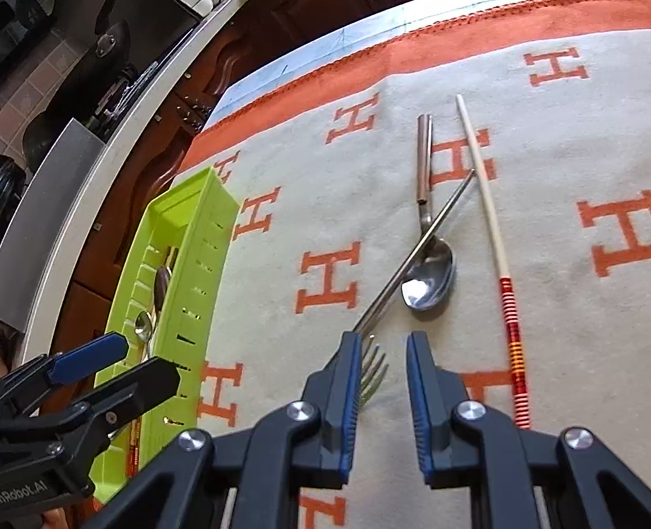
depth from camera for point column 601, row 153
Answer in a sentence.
The distance from the camera to point column 601, row 153 is 148 mm.

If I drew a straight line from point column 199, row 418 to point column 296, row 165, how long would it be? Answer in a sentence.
Between point column 199, row 418 and point column 296, row 165, the distance is 219 mm.

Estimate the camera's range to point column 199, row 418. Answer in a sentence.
The depth of point column 199, row 418 is 234 mm.

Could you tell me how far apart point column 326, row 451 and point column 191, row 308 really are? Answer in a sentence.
The Euclidean distance from point column 326, row 451 to point column 191, row 308 measures 208 mm.

